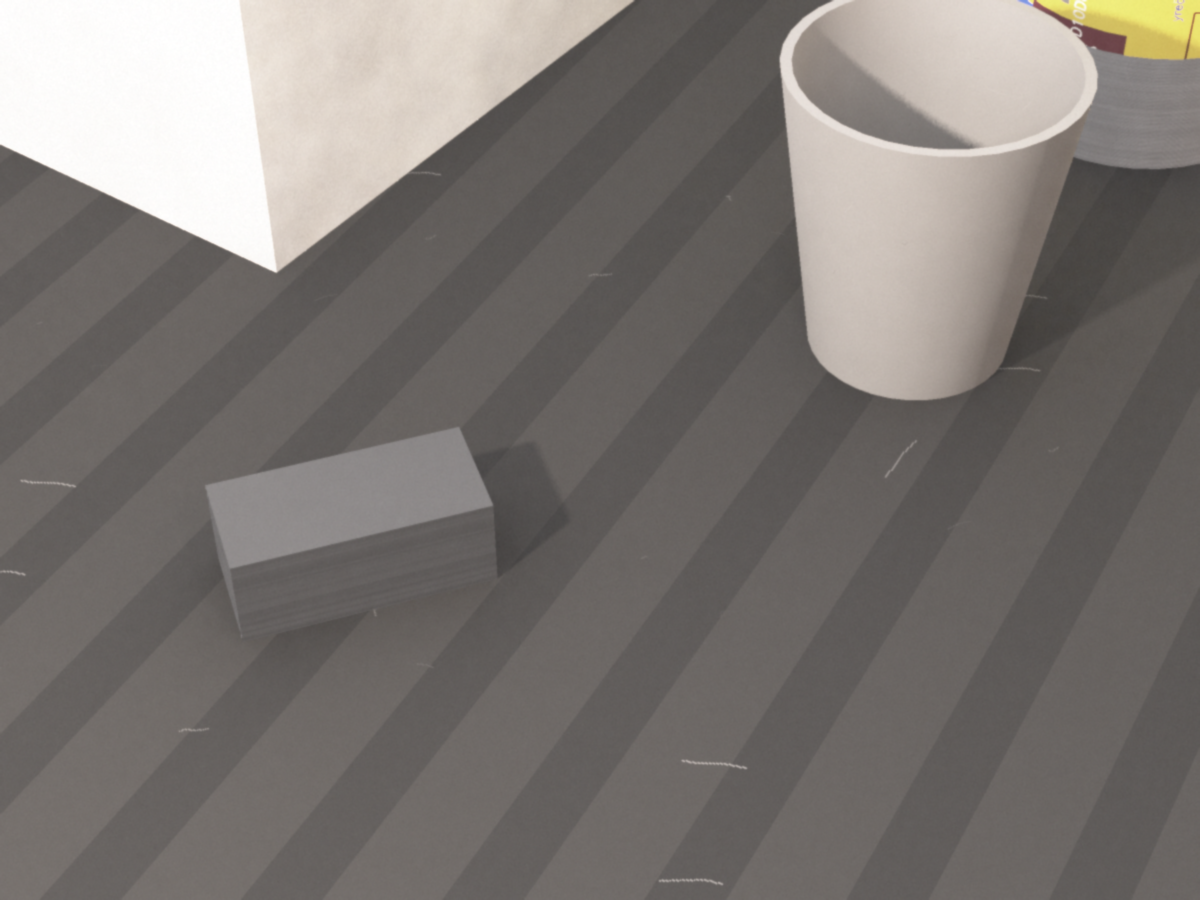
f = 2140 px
Depth comparison between the spot at pixel (1059,217) and the cup at (926,218): which is farther? Tell me briefly.
The spot at pixel (1059,217) is the more distant one.
Guess how far the spot at pixel (250,138) is from the lens. Round it. Tell me briefly.
Approximately 60 cm.
How far away from the viewer does the block at (352,533) sit? Round it. Tell me briefly.
About 52 cm.
Could you tell me how far apart the cup at (926,218) and the block at (352,533) really are? Round it. Tell me briefly.
Approximately 16 cm.
From the viewpoint of this shot, is the spot at pixel (207,56) under 100 cm away? Reply YES or NO.
YES
distance camera the spot at pixel (308,514)
Round it. Tell me briefly.
52 cm or so.
does the spot at pixel (869,59) sit further than 20 cm away from the lens
Reply YES or NO.
YES
